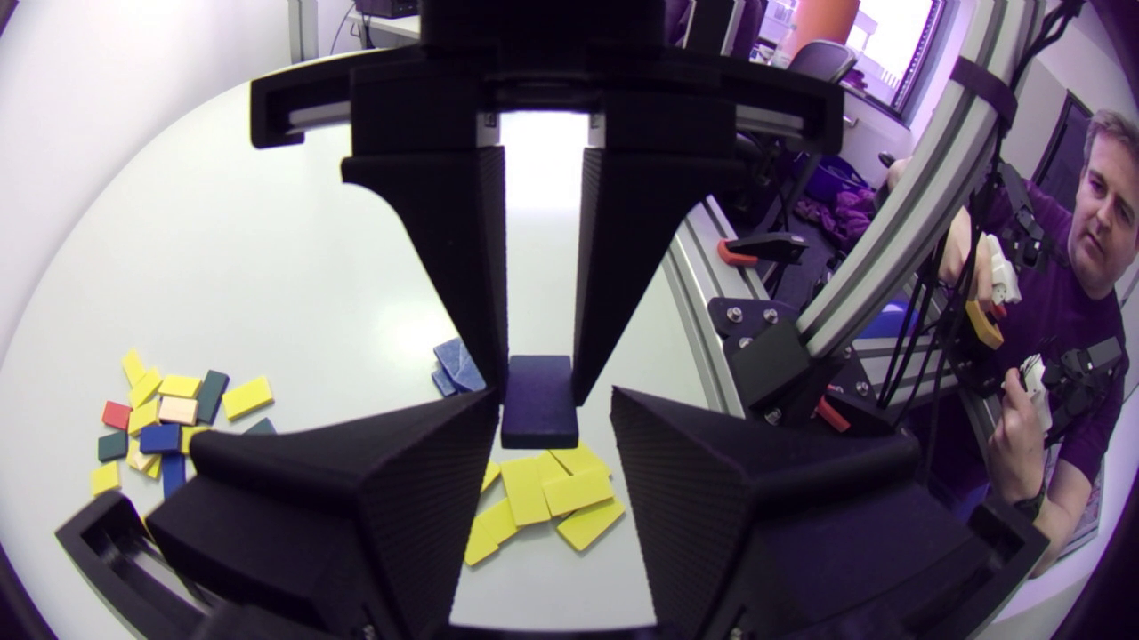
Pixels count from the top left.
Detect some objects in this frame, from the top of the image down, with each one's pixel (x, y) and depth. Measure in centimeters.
yellow block: [256, 394], 22.4 cm
yellow block: [579, 460], 24.4 cm
yellow block: [549, 469], 23.6 cm
yellow block: [521, 478], 22.4 cm
yellow block: [567, 494], 22.2 cm
yellow block: [497, 520], 20.9 cm
yellow block: [583, 527], 21.3 cm
yellow block: [480, 544], 19.7 cm

